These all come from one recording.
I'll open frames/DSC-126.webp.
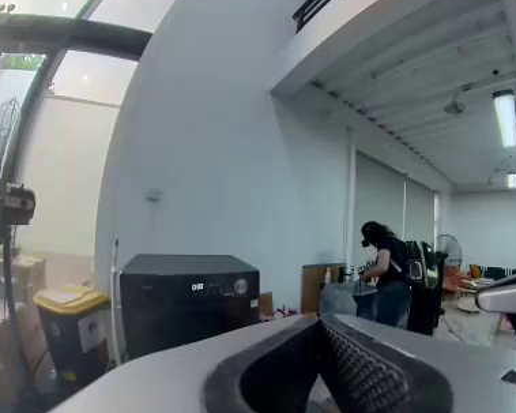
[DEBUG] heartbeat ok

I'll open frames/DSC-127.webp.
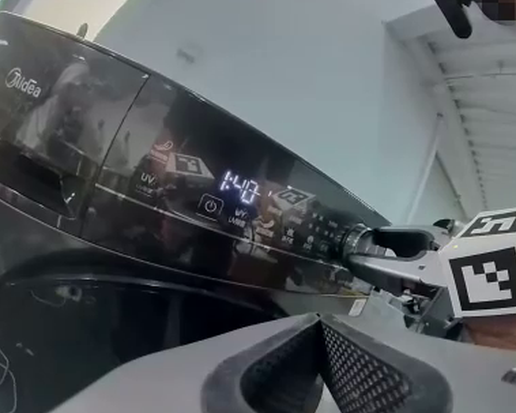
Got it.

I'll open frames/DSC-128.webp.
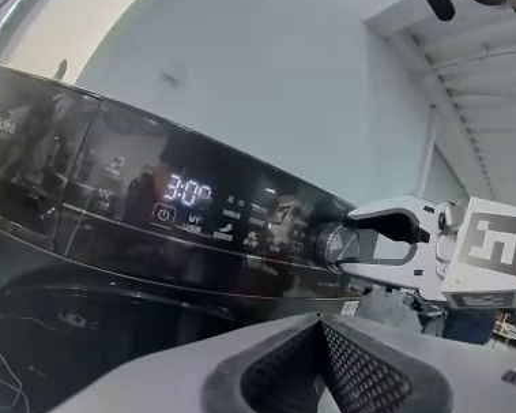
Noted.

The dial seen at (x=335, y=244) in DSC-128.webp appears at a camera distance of 0.22 metres.
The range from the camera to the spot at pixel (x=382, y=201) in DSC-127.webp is 1.40 metres.
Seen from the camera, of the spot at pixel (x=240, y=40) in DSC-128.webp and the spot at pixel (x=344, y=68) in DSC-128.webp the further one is the spot at pixel (x=344, y=68) in DSC-128.webp.
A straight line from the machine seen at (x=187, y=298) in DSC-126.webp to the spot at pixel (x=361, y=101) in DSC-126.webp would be 2.62 metres long.
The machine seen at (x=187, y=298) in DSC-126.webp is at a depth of 0.84 metres.
